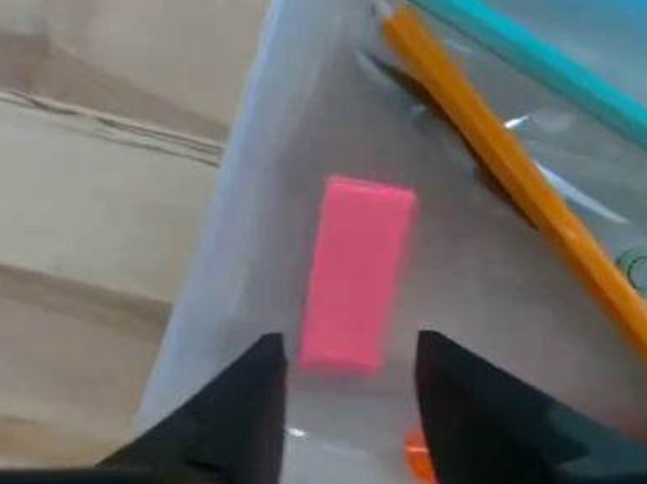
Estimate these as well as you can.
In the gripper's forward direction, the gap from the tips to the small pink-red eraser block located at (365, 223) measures 1 in.
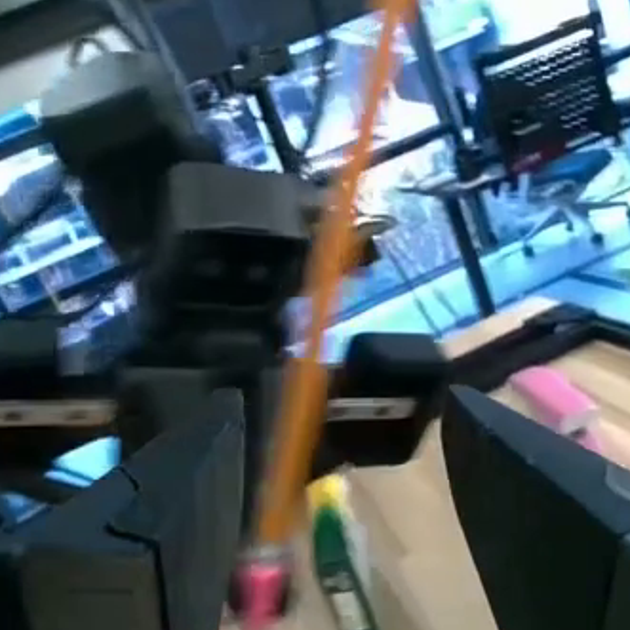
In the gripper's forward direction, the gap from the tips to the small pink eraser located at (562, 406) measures 12 in.
